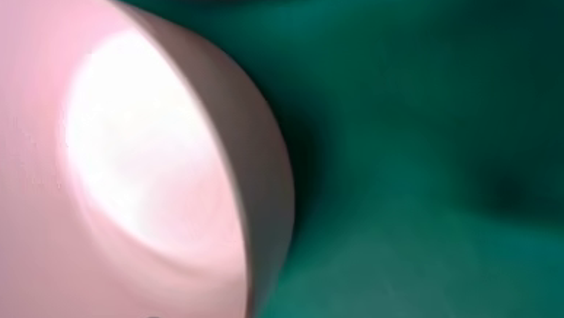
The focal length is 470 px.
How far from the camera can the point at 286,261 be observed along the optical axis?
0.151 metres

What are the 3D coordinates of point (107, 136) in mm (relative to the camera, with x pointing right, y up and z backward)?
(-61, 8, -166)

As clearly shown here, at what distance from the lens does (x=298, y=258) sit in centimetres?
14.9

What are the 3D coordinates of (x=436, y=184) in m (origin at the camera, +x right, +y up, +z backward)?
(0.041, -0.007, -0.125)

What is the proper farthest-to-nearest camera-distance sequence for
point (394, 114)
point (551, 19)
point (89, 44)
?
point (89, 44)
point (394, 114)
point (551, 19)

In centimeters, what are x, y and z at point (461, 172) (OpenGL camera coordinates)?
(4.6, -0.4, -12.2)

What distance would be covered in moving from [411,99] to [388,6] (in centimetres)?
2.4

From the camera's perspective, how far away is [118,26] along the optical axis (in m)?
0.150

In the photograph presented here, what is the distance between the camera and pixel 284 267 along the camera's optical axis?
0.152 metres

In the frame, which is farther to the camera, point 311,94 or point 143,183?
point 143,183

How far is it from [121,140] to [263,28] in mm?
65

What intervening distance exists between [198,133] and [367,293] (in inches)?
2.84

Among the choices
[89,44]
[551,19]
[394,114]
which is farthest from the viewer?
[89,44]

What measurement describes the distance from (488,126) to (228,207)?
8.0cm

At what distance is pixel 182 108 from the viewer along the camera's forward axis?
0.151 m

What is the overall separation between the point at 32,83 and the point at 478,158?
5.33 inches

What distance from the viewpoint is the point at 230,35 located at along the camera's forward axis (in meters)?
0.142

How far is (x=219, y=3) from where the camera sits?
0.141 meters

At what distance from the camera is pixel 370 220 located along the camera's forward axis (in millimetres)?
136

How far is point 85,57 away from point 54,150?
36 millimetres

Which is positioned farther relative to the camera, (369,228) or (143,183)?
(143,183)

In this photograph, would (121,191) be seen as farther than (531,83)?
Yes

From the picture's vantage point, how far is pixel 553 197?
11.4 centimetres
